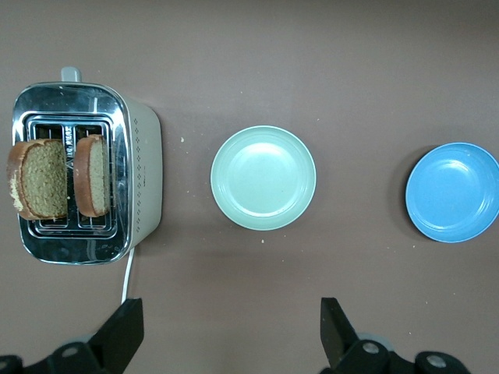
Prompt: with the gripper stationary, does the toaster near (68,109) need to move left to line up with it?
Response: No.

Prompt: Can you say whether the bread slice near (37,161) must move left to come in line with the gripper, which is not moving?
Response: No.

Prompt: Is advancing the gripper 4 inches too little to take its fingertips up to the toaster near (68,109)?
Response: Yes.

